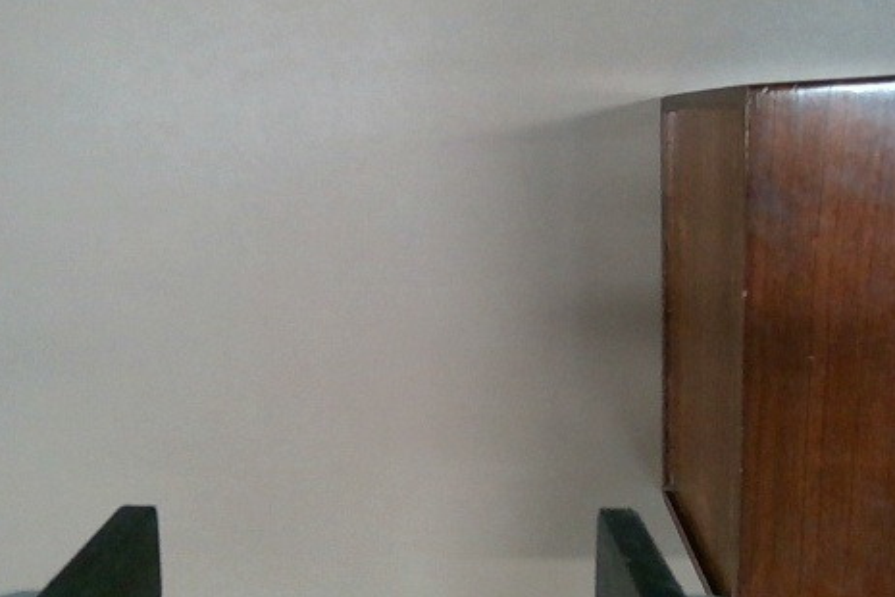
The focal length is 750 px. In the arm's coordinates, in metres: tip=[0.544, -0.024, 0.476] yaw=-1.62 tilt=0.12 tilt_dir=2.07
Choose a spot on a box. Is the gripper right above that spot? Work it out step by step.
Box: pixel (882, 374)
Going straight down, the gripper lands at: (469, 254)
Error right in the picture ≈ 0.239 m
Error up in the picture ≈ -0.041 m
Picture right, in the arm's axes = (cos(yaw), sin(yaw)) = (cos(-1.62), sin(-1.62)) = (-0.049, -0.999)
Picture up, in the arm's axes = (-sin(yaw), cos(yaw)) = (0.999, -0.049)
Move = error right × picture right + error up × picture up = 0.239 × (-0.049, -0.999) + (-0.041) × (0.999, -0.049) = (-0.053, -0.237) m
New position = tip + move = (0.544, -0.024) + (-0.053, -0.237) = (0.491, -0.261) m
Length of the move = √((-0.053)² + (-0.237)²) = 0.243 m
Lined up (within 0.02 m)? 0.243 ≥ 0.02, so no
